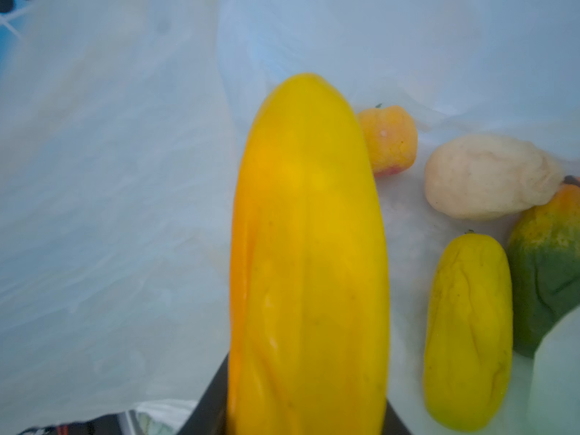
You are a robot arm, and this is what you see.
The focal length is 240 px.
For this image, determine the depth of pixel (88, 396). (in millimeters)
From where the picture was taken, pixel (88, 396) is about 238 mm away.

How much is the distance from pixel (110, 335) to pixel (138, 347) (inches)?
Measured point to point, pixel (110, 335) and pixel (138, 347) are 1.6 in apart.

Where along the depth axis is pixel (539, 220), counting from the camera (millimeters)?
Pixel (539, 220) sits 172 mm from the camera.

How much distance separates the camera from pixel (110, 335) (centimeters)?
The estimated depth of pixel (110, 335) from the camera is 26.1 cm.

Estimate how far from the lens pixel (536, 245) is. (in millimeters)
Pixel (536, 245) is at a depth of 166 mm.

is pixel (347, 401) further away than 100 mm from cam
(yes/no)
no

